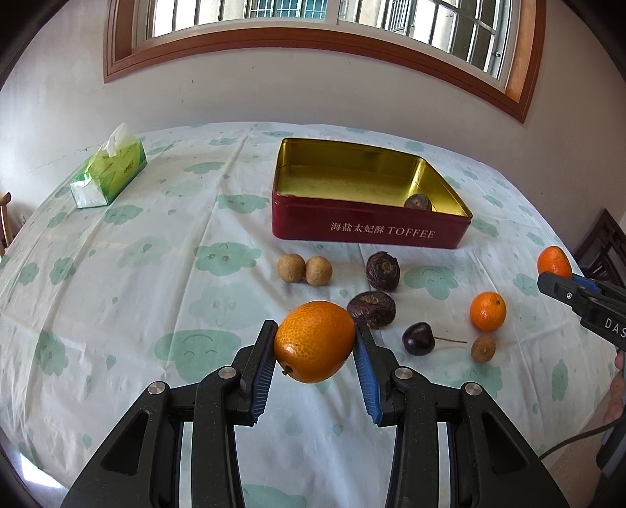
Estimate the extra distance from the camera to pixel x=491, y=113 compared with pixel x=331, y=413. From the viewpoint, pixel x=491, y=113 is farther than pixel x=331, y=413 by approximately 0.417 m.
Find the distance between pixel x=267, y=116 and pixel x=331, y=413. The estimated distance from pixel x=331, y=413 to pixel x=267, y=116 is 0.739 m.
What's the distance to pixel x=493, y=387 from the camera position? The scene depth at pixel x=493, y=387 is 0.153 m.
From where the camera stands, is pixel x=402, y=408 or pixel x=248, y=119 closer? Depth-wise, of pixel x=402, y=408 and pixel x=248, y=119, the nearer is pixel x=402, y=408.
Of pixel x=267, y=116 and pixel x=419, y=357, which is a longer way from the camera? Checking pixel x=267, y=116 against pixel x=419, y=357, the farther from the camera turns out to be pixel x=267, y=116.
